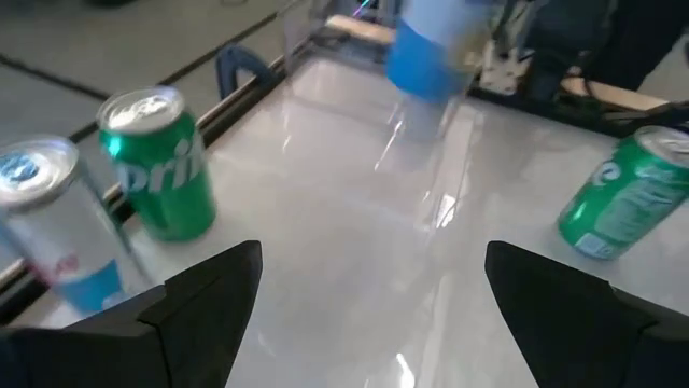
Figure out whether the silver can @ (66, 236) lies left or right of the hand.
left
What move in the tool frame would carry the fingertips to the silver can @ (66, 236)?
left by 0.166 metres; down by 0.030 metres; forward by 0.075 metres
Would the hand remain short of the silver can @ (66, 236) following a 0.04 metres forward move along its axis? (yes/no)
yes
